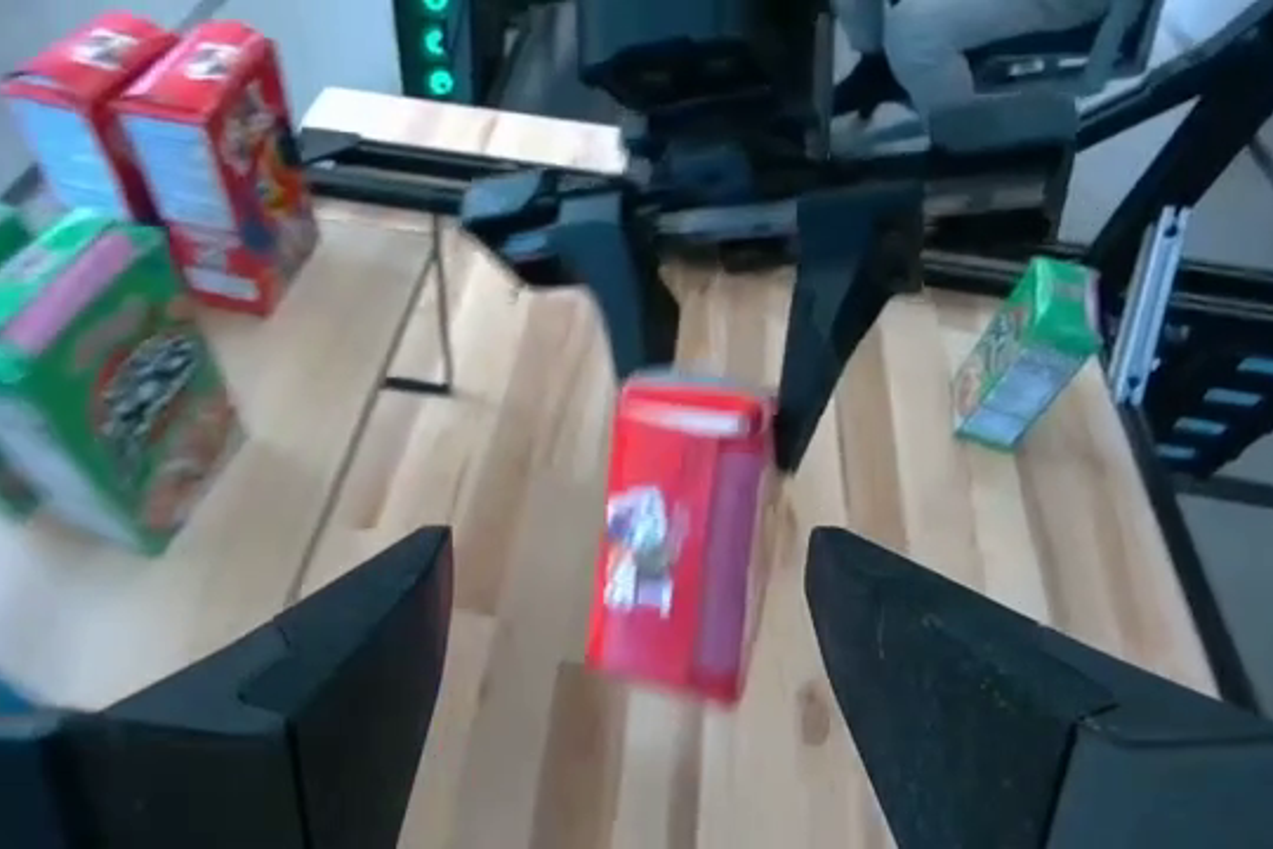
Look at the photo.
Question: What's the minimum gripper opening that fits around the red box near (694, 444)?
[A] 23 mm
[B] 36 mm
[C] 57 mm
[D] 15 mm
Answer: [B] 36 mm

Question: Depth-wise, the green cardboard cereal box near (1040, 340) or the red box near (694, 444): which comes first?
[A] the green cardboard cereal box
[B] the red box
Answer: [B] the red box

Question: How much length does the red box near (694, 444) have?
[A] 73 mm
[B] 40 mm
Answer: [A] 73 mm

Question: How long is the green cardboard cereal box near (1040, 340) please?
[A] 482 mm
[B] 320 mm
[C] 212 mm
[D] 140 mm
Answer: [D] 140 mm

